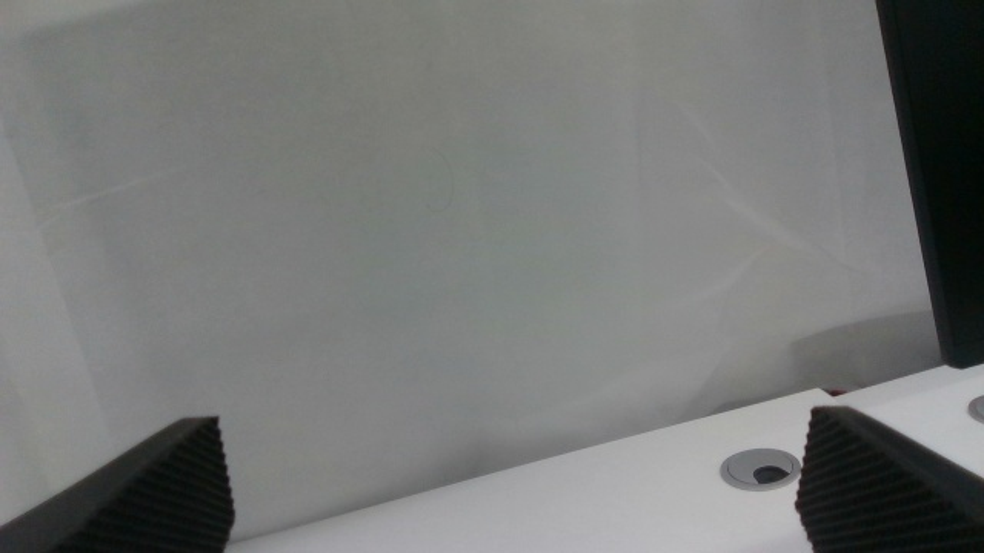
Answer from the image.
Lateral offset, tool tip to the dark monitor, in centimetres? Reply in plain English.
About 24.3 cm to the right.
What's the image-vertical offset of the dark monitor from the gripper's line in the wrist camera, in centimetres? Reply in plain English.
7.0 cm up in the wrist view.
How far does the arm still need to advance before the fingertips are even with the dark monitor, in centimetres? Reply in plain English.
Around 32.5 cm to go.
